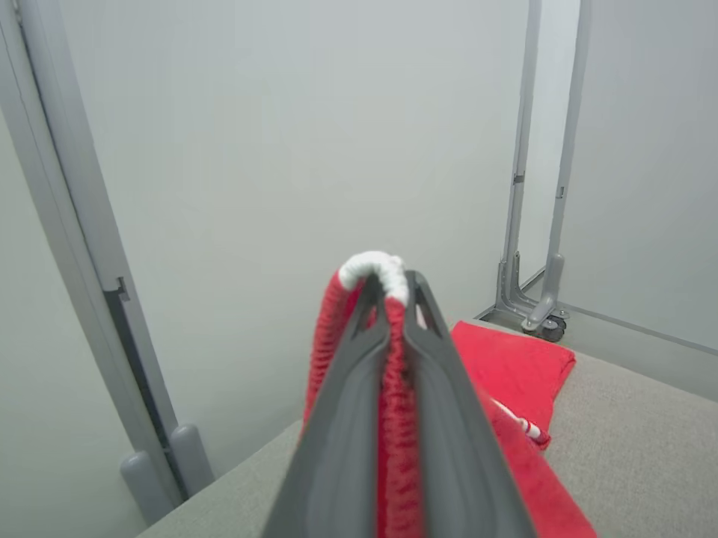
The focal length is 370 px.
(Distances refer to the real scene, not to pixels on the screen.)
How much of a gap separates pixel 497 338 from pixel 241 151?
1.498 feet

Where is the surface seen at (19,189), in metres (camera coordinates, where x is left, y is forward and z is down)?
(0.349, 0.405, -0.083)

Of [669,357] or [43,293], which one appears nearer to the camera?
[43,293]

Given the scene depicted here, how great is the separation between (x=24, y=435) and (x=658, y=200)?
134.9 centimetres

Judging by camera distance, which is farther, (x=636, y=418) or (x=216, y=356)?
(x=216, y=356)

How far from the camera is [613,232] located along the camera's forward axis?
3.372 ft

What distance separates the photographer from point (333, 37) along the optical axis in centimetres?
59.0

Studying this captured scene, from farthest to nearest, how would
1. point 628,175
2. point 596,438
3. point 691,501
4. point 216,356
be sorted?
point 628,175
point 216,356
point 596,438
point 691,501

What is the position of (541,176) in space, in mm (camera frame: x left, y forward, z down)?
(-606, 1153, -308)

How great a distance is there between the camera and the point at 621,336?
3.609ft

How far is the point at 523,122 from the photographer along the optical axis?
41.55 inches

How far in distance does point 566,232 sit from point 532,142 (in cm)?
31.9

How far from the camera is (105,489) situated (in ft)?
1.789

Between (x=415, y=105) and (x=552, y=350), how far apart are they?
551 millimetres

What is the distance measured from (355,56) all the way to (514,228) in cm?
81.0

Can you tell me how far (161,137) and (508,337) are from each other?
0.530 metres

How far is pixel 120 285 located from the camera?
497 millimetres

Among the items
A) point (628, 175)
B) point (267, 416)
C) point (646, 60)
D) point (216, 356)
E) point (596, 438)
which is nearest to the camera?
point (596, 438)

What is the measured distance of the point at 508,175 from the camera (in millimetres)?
1103

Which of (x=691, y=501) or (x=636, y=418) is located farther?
(x=636, y=418)

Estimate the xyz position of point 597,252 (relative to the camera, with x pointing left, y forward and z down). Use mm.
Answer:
(-759, 1086, -52)

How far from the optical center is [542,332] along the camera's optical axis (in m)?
1.069

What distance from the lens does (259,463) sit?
15.45 inches
